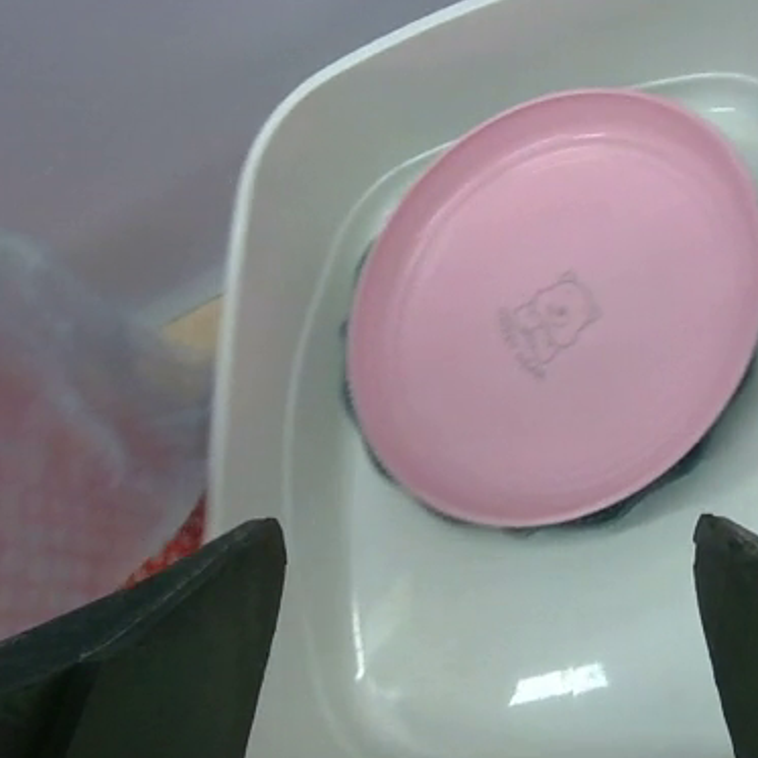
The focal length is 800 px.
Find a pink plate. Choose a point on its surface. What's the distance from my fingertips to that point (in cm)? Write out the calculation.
Where the fingertips would meet: at (484, 535), depth ≈ 14.9 cm
Pink plate: at (563, 289), depth ≈ 36.6 cm
Ahead = object depth - fingertip depth = 36.6 - 14.9 = 21.7 cm
Right of the fingertips ≈ 3.4 cm
Down from the fingertips ≈ -8.6 cm
Straight-line distance = √(ahead² + right² + down²) = √(21.7² + 3.4² + (-8.6)²) = 23.6 cm
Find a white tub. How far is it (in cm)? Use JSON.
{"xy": [490, 732], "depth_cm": 35.5}
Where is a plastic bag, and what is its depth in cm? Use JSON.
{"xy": [17, 431], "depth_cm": 25.3}
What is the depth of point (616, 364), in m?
0.347
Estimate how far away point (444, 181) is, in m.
0.393
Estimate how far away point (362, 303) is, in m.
0.394
